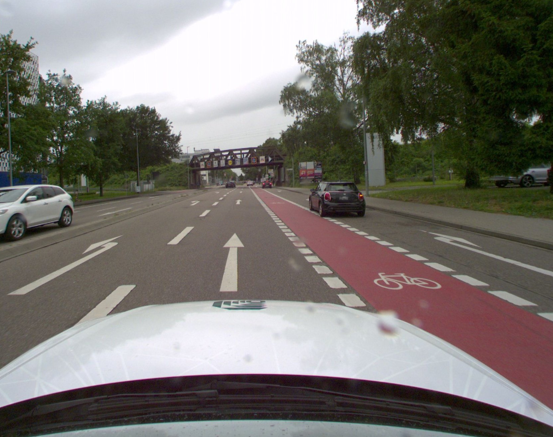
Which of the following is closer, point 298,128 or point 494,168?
point 494,168

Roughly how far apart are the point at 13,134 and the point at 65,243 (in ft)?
68.9

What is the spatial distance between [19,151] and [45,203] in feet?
59.5

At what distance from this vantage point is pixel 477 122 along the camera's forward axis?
43.7 ft

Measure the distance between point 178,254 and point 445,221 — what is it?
27.9 ft

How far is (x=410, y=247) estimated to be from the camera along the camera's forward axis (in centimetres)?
763

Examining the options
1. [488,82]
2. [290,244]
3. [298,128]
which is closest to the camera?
[290,244]

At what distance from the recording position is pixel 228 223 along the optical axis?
11.5m

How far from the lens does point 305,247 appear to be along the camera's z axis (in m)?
7.58

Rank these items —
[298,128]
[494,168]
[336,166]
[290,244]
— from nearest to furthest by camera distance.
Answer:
[290,244], [494,168], [298,128], [336,166]

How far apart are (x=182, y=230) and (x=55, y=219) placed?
190 inches

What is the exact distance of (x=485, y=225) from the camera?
987 cm

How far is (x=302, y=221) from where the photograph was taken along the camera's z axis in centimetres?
1180

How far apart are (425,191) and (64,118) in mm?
33912

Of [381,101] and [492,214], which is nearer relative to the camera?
[492,214]

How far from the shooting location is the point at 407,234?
923cm

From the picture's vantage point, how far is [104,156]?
42.9 m

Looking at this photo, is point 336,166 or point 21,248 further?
point 336,166

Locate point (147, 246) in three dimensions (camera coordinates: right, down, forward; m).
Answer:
(-3.11, 0.67, 7.50)

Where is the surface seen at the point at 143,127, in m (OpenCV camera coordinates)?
(-21.72, -14.46, 48.61)

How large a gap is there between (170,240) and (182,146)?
51.3 meters

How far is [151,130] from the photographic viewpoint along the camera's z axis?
50937 mm

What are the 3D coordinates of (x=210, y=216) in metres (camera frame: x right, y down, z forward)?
(-2.84, -0.07, 13.41)
